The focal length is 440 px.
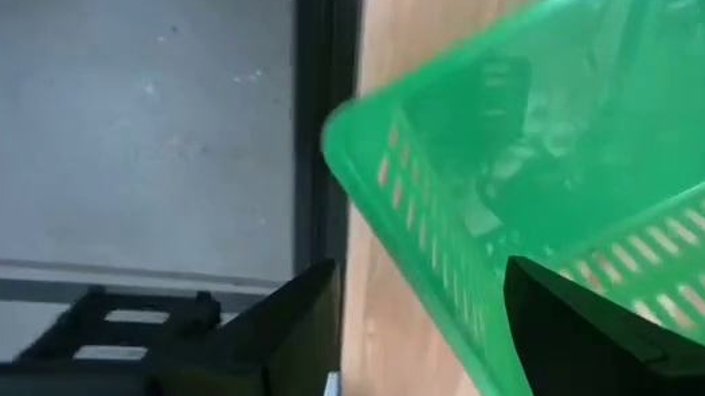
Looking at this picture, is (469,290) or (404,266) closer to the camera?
(404,266)

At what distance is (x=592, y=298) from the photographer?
78 millimetres

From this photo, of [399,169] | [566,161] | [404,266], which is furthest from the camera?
[566,161]

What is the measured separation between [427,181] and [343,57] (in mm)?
48

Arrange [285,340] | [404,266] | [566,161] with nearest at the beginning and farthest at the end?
[285,340]
[404,266]
[566,161]

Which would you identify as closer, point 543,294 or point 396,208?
point 543,294

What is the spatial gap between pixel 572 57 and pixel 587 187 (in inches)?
1.86

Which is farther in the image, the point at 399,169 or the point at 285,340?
the point at 399,169

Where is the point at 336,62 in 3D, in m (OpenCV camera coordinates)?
(-0.005, -0.042, 0.137)

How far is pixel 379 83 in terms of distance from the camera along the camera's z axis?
0.140 m

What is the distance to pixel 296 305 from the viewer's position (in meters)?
0.078

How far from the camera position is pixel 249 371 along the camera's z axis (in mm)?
55

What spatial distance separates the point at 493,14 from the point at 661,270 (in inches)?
4.21

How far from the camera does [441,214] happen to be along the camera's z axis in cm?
14.2

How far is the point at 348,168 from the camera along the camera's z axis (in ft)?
0.305

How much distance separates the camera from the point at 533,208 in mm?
156

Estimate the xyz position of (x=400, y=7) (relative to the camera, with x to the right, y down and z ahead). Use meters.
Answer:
(0.015, -0.058, 0.131)

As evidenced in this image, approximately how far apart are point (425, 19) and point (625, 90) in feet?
0.235

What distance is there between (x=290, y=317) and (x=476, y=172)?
98 mm

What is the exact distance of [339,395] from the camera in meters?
0.194

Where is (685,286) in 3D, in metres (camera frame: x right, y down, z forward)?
(0.113, 0.030, 0.140)

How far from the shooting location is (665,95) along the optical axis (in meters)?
0.139
